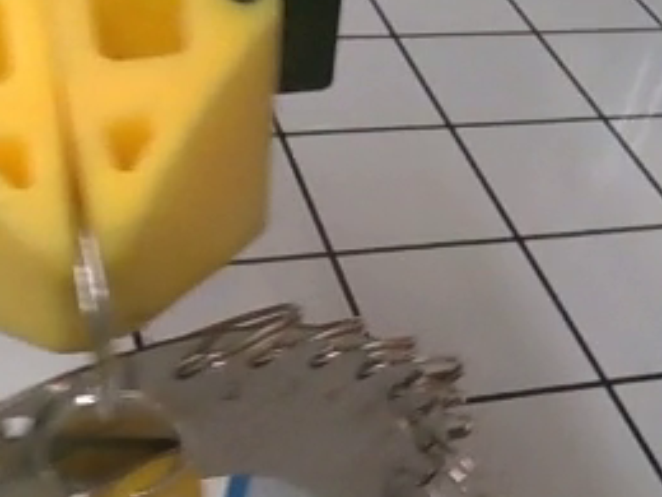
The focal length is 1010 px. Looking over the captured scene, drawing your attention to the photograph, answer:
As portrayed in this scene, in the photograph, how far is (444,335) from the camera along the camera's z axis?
459 mm

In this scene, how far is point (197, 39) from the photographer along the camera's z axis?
10.8 cm

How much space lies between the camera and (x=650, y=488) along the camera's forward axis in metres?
0.41

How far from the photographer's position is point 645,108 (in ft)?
2.10

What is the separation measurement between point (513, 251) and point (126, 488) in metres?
0.41

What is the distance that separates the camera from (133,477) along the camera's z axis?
12.0 cm

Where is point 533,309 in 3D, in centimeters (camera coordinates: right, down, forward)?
(9.5, 3.0, 48.0)

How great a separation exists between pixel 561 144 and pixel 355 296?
19.2 cm

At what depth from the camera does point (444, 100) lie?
61.1 cm

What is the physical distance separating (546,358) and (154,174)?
14.88 inches

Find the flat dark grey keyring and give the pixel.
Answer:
[294,403]

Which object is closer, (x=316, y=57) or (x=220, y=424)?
(x=220, y=424)

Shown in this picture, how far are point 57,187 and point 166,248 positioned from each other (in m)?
0.01

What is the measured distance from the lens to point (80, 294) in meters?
0.10

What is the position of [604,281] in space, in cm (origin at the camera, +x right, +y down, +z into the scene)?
(13.5, 1.8, 50.4)

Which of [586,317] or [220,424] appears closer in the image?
[220,424]

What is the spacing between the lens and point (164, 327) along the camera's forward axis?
437 millimetres

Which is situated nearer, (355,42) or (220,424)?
(220,424)
